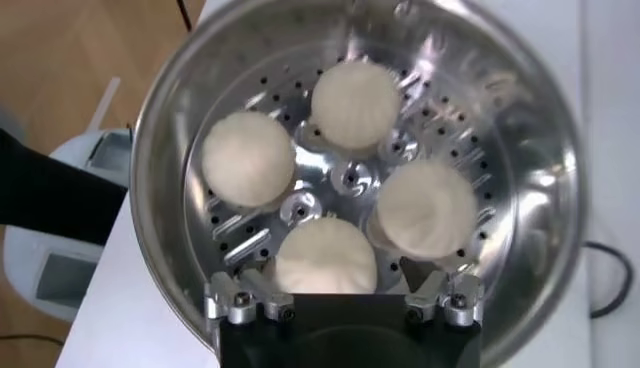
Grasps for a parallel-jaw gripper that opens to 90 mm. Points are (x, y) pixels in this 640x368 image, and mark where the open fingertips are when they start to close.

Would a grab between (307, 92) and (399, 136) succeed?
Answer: Yes

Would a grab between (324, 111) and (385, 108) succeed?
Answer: No

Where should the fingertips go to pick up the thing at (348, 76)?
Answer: [[303, 104], [407, 115]]

